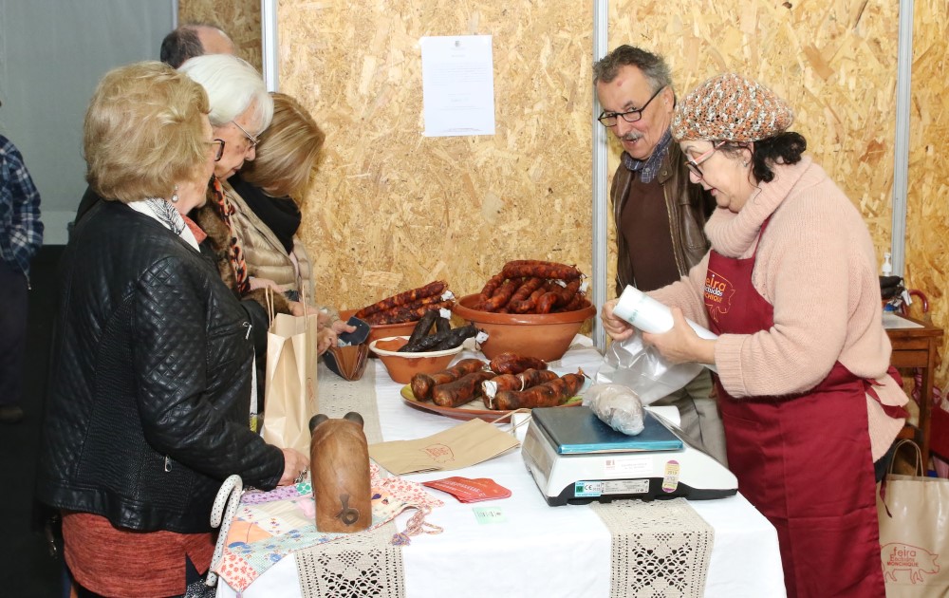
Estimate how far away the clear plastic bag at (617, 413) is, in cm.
202.3
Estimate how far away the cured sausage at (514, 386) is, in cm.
268.6
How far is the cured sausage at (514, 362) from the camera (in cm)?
284.0
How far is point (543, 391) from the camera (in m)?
2.604
